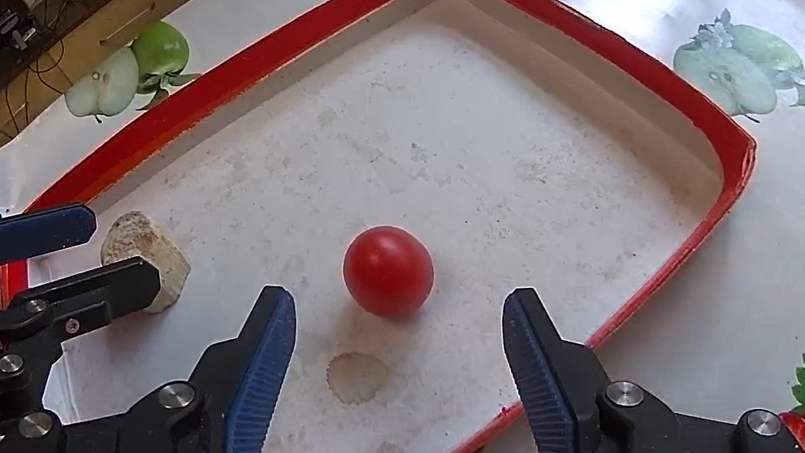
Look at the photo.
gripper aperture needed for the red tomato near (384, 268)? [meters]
About 0.031 meters across.
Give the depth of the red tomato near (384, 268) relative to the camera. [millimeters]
I'd estimate 156 millimeters.
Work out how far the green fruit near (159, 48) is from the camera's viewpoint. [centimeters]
Maybe 29.5 centimeters.
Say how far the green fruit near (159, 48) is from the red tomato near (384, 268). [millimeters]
Roughly 234 millimeters.
